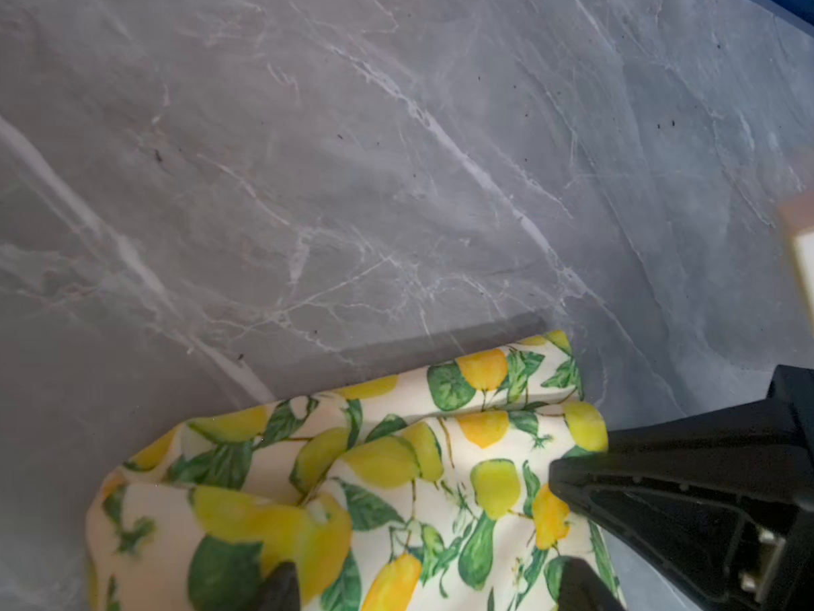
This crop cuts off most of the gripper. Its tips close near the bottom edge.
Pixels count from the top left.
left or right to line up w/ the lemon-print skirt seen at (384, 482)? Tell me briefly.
Left, I think.
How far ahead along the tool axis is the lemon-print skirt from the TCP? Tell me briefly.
0.042 metres forward.
